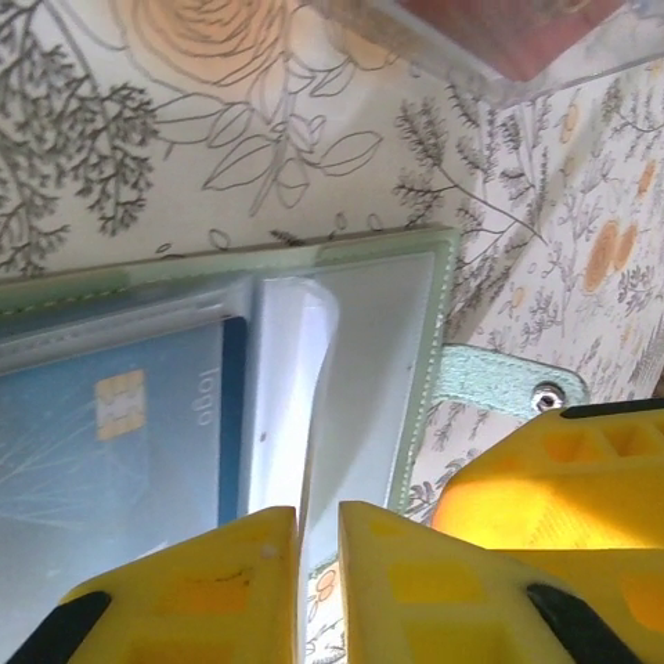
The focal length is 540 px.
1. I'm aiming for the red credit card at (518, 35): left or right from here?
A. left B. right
B.
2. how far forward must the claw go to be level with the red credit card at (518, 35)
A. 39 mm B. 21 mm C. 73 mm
C.
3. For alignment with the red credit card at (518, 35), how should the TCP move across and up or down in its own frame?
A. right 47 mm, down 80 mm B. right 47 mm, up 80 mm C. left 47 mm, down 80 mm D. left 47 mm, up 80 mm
B.
